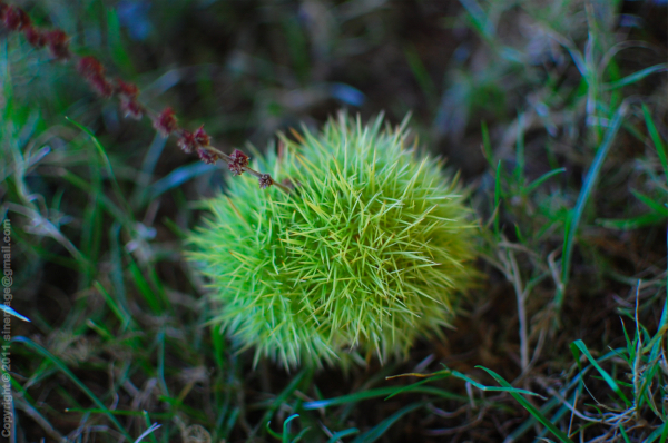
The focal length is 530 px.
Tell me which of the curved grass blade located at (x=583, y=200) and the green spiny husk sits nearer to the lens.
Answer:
green spiny husk
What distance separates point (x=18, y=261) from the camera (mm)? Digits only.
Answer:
185
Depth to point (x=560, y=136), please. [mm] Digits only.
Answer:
191
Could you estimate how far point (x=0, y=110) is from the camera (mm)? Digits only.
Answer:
178
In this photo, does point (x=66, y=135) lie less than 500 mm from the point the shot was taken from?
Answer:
Yep
